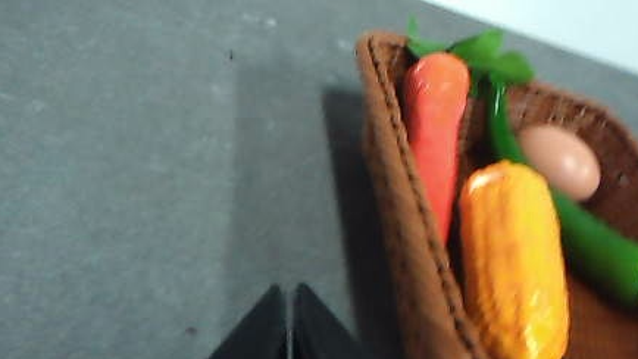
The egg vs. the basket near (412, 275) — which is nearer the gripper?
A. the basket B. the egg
A
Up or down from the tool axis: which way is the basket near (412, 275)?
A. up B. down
B
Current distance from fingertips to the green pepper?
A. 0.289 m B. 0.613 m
A
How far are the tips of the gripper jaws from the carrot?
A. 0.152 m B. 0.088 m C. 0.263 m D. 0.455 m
C
